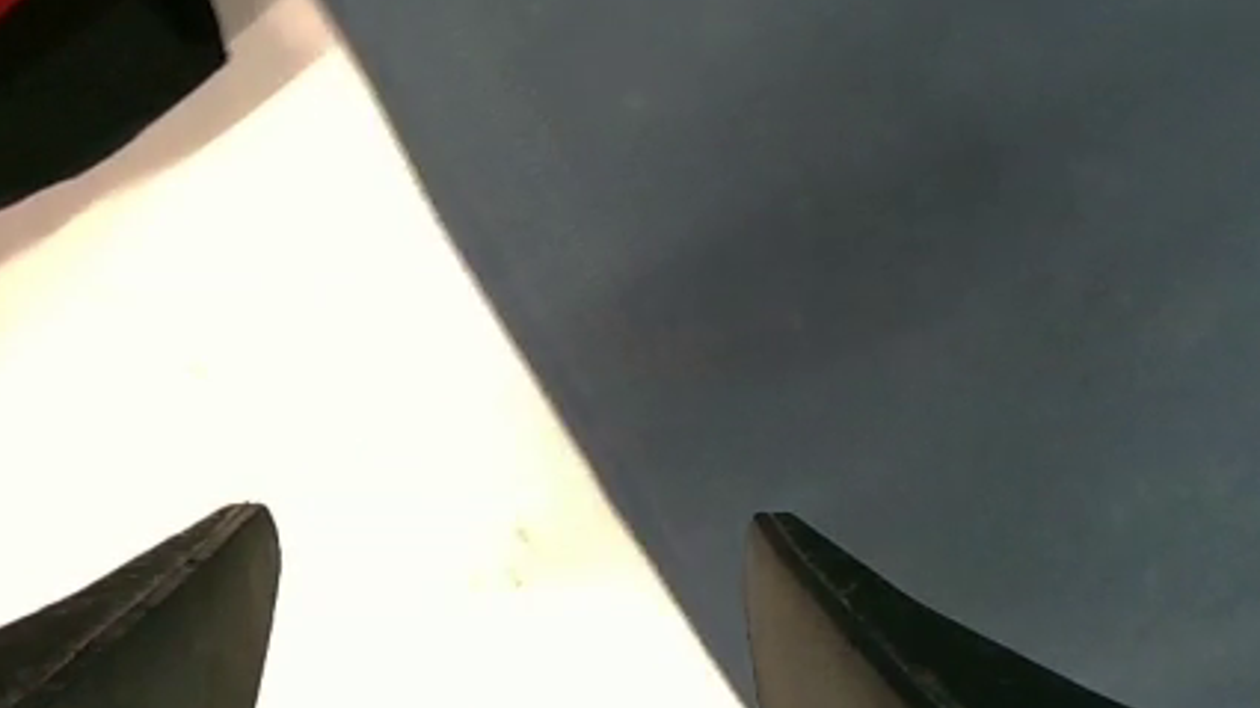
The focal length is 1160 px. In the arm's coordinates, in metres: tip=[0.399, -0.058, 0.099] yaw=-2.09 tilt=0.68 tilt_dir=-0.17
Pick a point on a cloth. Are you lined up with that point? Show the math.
Cloth: pixel (950, 96)
Where the gripper would land if lowered vertically: (637, 386)
Error right in the picture ≈ 0.053 m
Error up in the picture ≈ 0.054 m
Picture right, in the arm's axes = (cos(yaw), sin(yaw)) = (cos(-2.09), sin(-2.09)) = (-0.496, -0.868)
Picture up, in the arm's axes = (-sin(yaw), cos(yaw)) = (0.868, -0.496)
Move = error right × picture right + error up × picture up = 0.053 × (-0.496, -0.868) + 0.054 × (0.868, -0.496) = (0.021, -0.073) m
Target = tip + move = (0.399, -0.058) + (0.021, -0.073) = (0.420, -0.131) m
Distance to move = √(0.021² + (-0.073)²) = 0.076 m
Lined up (within 0.02 m)? 0.076 ≥ 0.02, so no
